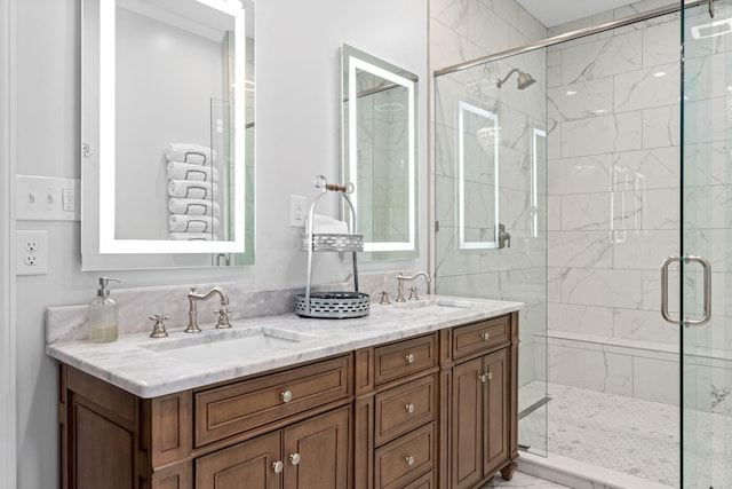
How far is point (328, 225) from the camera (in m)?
1.997
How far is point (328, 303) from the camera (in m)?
1.839
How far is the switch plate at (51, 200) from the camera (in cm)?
134.3
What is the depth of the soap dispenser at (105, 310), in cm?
134.8
